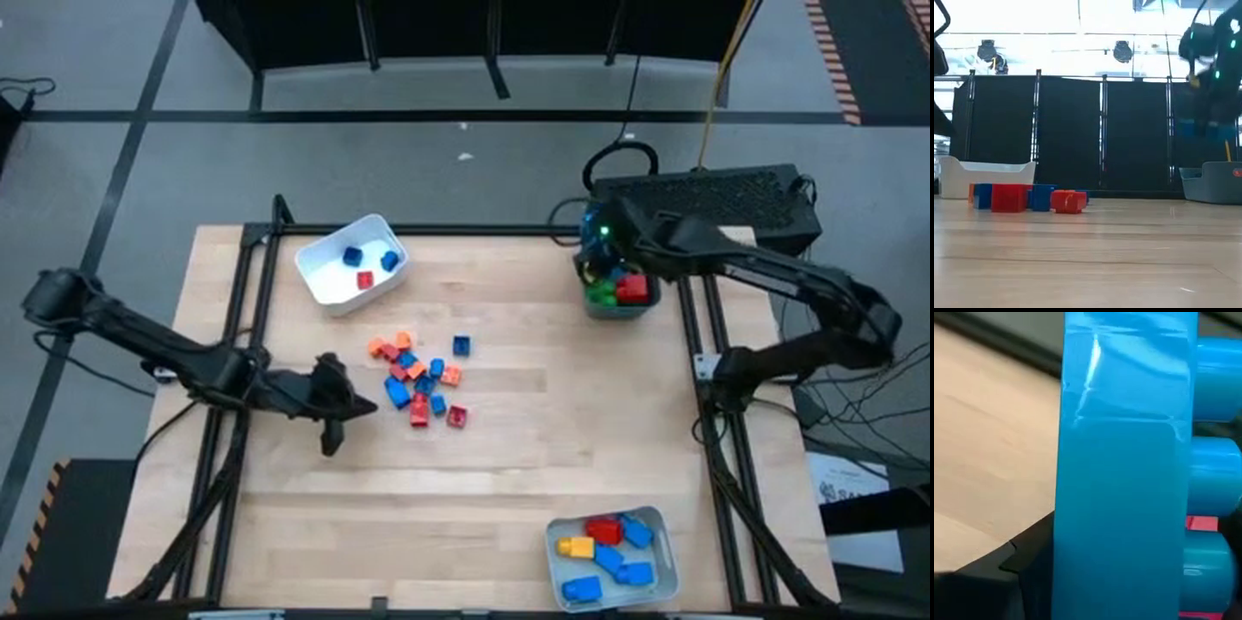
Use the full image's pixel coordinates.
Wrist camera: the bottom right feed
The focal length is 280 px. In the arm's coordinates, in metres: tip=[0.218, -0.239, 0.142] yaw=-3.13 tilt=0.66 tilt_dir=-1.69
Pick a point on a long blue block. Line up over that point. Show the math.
Long blue block: at (1127, 468)
Spot straight below the gripper: (1146, 515)
Gap right in the image ≈ -0.013 m
Gap up in the image ≈ 0.007 m
Image right, in the arm's axes = (cos(yaw), sin(yaw)) = (cos(-3.13), sin(-3.13)) = (-1.000, -0.012)
Image up, in the arm's axes = (-sin(yaw), cos(yaw)) = (0.012, -1.000)
Move = gap right * image right + gap up * image up = -0.013 * (-1.000, -0.012) + 0.007 * (0.012, -1.000) = (0.013, -0.007) m
New position = tip + move = (0.218, -0.239) + (0.013, -0.007) = (0.231, -0.246) m
Length of the move = sqrt(0.013^2 + (-0.007)^2) = 0.015 m
Already lined up (within 0.02 m)? 0.015 < 0.02, so yes
